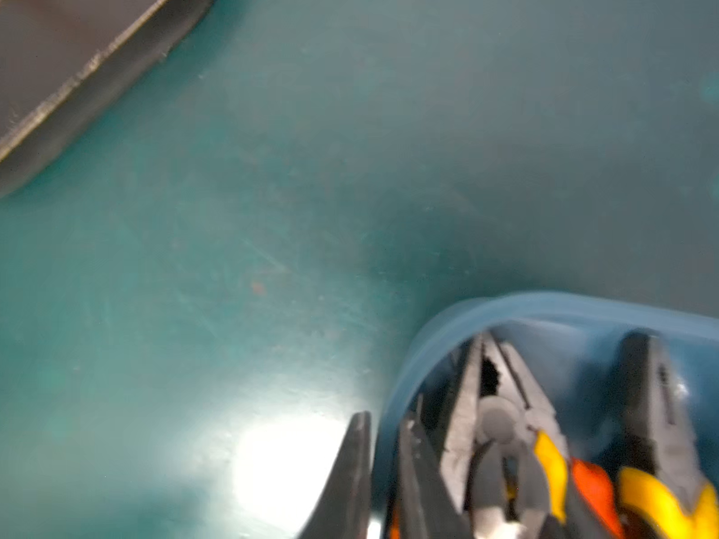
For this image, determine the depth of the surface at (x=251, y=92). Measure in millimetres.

156 millimetres or so.

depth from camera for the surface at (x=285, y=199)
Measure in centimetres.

I'd estimate 15.7 centimetres.

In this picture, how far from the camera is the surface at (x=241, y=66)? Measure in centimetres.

15.6 centimetres or so.

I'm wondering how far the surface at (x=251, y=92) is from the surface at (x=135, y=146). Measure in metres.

Approximately 0.066 metres.

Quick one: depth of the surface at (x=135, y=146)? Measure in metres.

Somewhere near 0.162 metres.

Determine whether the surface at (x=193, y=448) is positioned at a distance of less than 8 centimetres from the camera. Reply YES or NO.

NO

